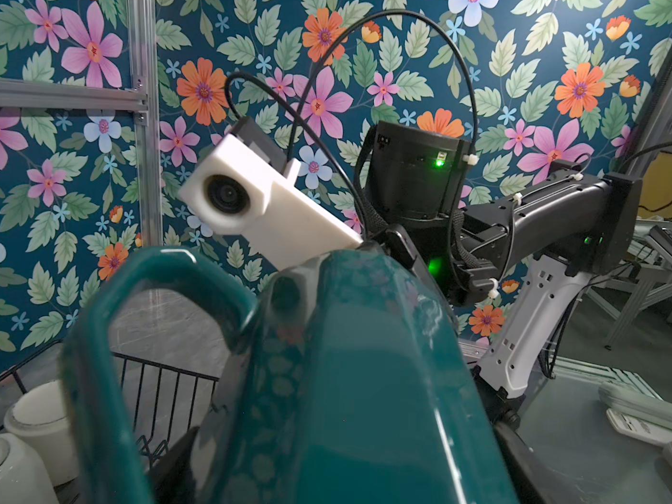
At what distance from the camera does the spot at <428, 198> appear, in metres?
0.226 metres.
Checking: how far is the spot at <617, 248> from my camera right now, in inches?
Close to 14.3 inches.
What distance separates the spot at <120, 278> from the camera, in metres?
Close to 0.076 metres.
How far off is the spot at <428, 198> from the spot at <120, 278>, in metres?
Roughly 0.194 metres in a straight line.
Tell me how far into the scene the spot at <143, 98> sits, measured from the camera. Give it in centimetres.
Its depth is about 69.6 centimetres.
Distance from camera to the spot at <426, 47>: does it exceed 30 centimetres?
Yes
